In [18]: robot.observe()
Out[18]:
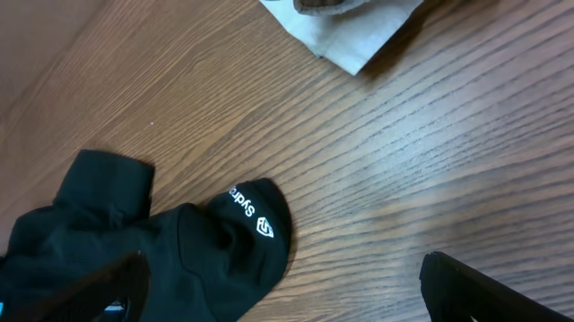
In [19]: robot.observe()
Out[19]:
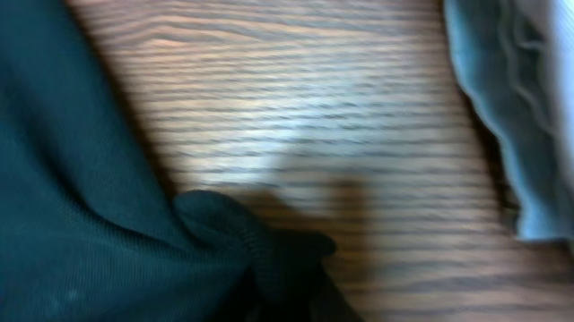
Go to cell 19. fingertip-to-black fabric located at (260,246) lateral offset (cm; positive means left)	0.7
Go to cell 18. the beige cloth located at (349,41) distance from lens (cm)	18.8
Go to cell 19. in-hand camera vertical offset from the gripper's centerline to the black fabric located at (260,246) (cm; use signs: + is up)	0.9
